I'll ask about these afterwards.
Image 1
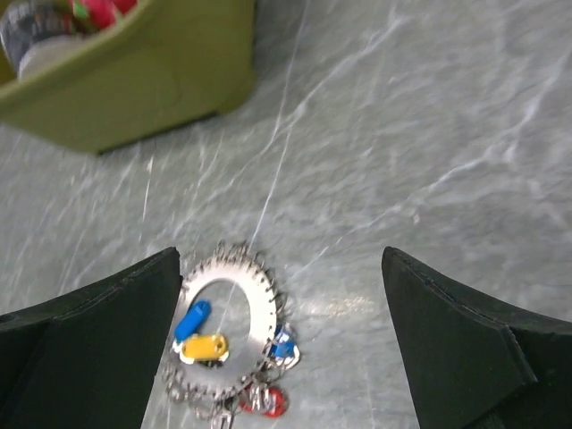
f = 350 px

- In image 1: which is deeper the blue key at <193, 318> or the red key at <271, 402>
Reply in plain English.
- I think the blue key.
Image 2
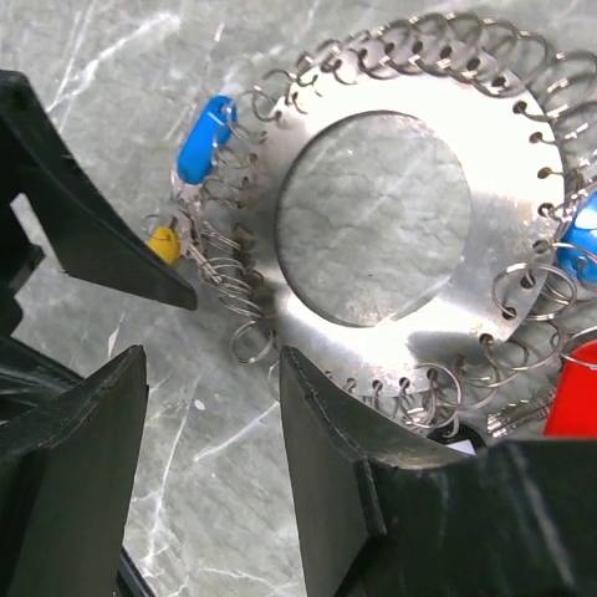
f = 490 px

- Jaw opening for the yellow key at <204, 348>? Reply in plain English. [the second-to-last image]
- Roughly 0.027 m.
